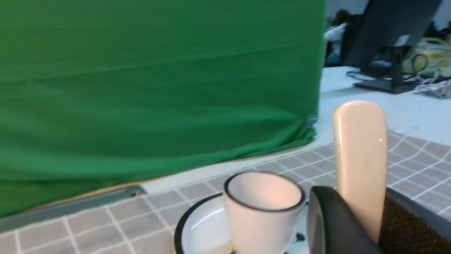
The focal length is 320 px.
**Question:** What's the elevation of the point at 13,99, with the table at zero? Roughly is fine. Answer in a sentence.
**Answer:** It's 13 cm up.

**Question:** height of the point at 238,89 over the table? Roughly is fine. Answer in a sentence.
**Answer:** Its height is 12 cm.

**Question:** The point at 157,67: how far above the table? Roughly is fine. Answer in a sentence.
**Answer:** Its height is 16 cm.

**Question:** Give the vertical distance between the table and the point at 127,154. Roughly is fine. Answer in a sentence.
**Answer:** Its height is 4 cm.

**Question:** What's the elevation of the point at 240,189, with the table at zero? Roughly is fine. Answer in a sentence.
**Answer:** It's 7 cm up.

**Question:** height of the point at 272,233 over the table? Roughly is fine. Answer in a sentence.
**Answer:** It's 6 cm up.

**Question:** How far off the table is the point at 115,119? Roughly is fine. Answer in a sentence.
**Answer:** It's 9 cm up.

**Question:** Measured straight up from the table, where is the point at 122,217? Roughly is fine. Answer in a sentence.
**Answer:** Its height is 0 cm.

